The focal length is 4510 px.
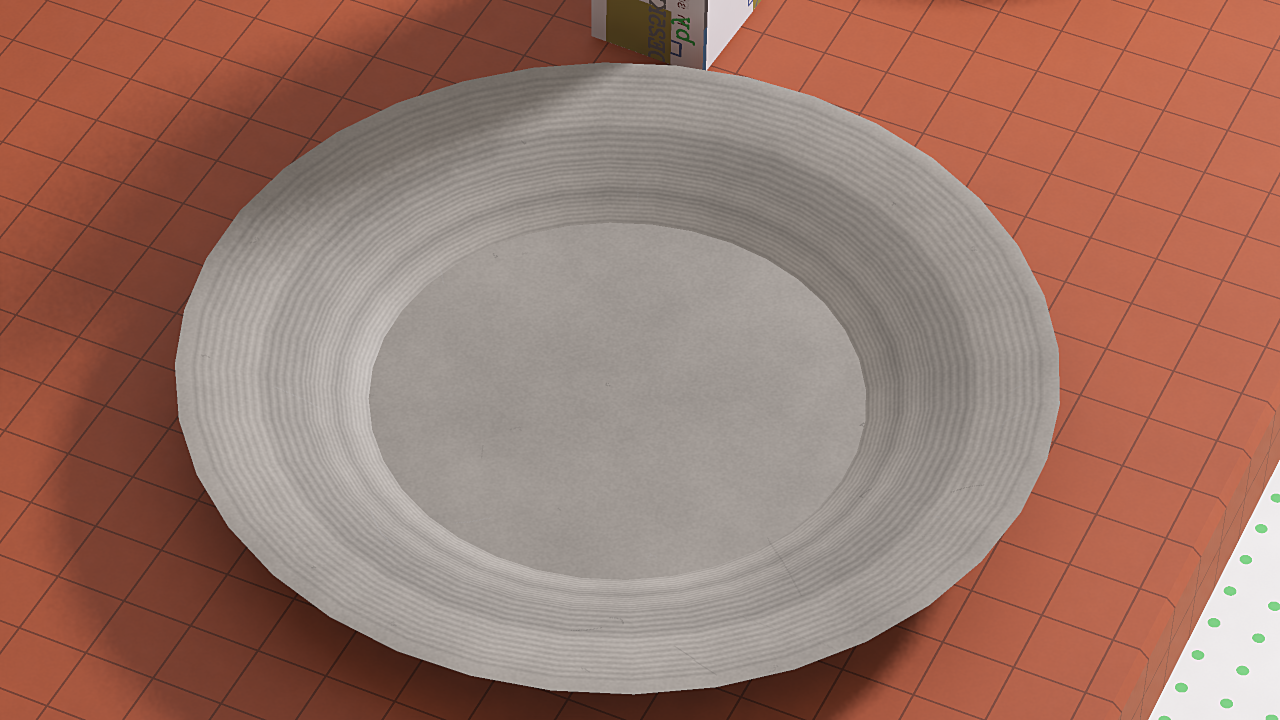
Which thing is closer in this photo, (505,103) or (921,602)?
(921,602)

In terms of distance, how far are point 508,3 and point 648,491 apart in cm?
16.1

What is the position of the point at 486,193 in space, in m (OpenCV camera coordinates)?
(-0.034, -0.036, 0.985)

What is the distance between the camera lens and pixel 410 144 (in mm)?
989

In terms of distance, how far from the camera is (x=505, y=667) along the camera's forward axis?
88.1 centimetres

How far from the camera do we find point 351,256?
3.178 ft

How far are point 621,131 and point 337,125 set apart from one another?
2.61 inches

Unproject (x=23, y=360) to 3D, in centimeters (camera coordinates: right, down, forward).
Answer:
(-13.1, 0.0, 96.0)

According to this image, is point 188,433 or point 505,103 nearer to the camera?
point 188,433

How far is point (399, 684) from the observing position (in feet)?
2.945

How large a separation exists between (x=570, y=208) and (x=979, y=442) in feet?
0.375

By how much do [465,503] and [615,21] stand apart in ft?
0.490

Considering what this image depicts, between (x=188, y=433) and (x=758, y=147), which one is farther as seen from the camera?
(x=758, y=147)

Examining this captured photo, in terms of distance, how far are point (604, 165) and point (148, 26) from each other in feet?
0.391

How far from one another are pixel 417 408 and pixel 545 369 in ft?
0.096

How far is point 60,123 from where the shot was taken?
1012 mm

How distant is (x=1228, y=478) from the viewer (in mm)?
940

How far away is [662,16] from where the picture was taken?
1019 millimetres

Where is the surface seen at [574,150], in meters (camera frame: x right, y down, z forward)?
(-0.014, -0.046, 0.992)

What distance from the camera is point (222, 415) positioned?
93.0cm

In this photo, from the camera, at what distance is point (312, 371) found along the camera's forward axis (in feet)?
3.102
